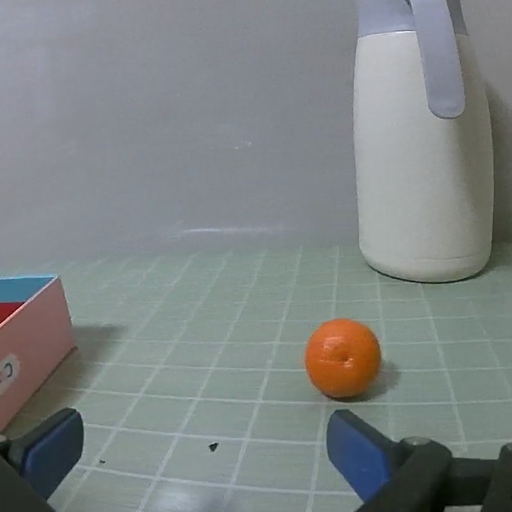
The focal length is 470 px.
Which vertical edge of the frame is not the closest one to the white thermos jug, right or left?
left
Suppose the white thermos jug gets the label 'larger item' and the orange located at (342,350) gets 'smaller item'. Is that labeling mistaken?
no
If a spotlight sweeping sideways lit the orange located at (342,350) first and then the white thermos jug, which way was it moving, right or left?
right
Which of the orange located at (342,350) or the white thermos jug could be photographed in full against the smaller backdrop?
the orange
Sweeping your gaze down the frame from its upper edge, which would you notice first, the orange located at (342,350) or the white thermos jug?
the white thermos jug
